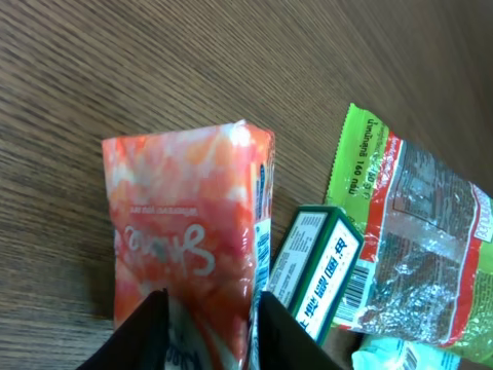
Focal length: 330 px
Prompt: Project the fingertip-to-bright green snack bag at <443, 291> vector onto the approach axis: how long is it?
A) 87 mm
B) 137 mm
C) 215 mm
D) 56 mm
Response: A

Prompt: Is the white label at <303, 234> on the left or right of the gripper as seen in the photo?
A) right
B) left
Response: A

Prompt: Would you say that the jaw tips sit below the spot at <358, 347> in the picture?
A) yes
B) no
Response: B

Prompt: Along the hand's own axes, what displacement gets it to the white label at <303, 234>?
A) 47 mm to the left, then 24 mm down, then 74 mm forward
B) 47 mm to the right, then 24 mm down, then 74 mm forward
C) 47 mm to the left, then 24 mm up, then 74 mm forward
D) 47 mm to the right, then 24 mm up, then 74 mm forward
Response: B

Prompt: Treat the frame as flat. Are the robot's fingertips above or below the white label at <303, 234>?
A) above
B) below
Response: B

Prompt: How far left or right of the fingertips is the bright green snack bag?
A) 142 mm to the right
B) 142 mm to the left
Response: A

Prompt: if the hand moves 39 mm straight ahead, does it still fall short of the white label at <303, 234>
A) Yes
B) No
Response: A

